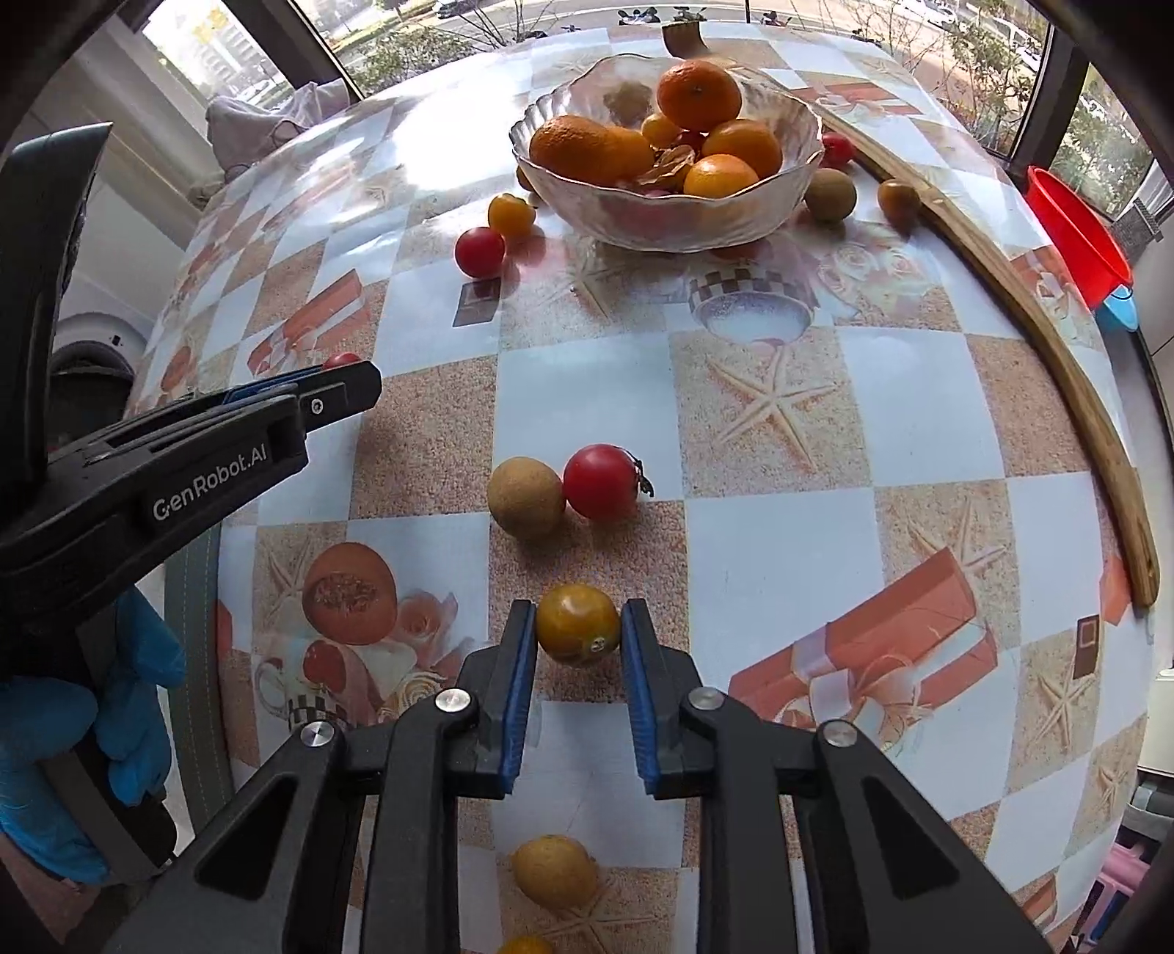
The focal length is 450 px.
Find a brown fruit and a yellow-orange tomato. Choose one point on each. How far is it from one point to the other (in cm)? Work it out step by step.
Brown fruit: at (829, 197), depth ≈ 13.7 cm
Yellow-orange tomato: at (577, 621), depth ≈ 11.0 cm
Offset across the image ≈ 19.3 cm
Depth offset = 13.7 - 11.0 = 2.7 cm
Distance = √(offset across the image² + depth offset²) = √(19.3² + 2.7²) = 19.5 cm
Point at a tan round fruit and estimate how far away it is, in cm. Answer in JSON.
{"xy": [556, 872], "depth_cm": 10.3}
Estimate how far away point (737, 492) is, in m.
0.14
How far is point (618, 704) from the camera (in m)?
0.13
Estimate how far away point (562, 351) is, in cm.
16.4
